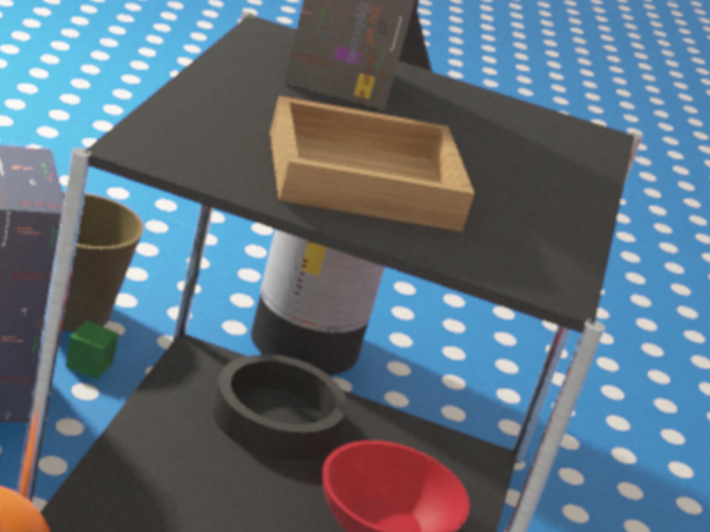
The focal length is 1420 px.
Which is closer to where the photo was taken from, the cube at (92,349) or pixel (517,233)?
Pixel (517,233)

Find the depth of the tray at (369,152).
794 mm

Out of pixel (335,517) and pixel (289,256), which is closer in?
Pixel (335,517)

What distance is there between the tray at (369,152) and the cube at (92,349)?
308 mm

